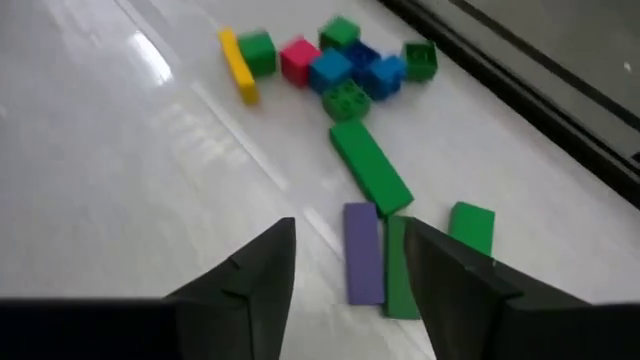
To slide the green square brick located at (256, 45) until it touches the long green block located at (381, 184), which way, right or left, must the green square brick located at (256, 45) be pushed as seen in the image? Answer: right
Zoomed in at the top of this image and scrolling down, which of the long green block located at (381, 184) or the long yellow block located at (238, 68) comes into view first? Answer: the long yellow block
Nudging the long yellow block located at (238, 68) sideways with fingers on its right side in the camera's view: toward the gripper or away from the gripper? Answer: away from the gripper
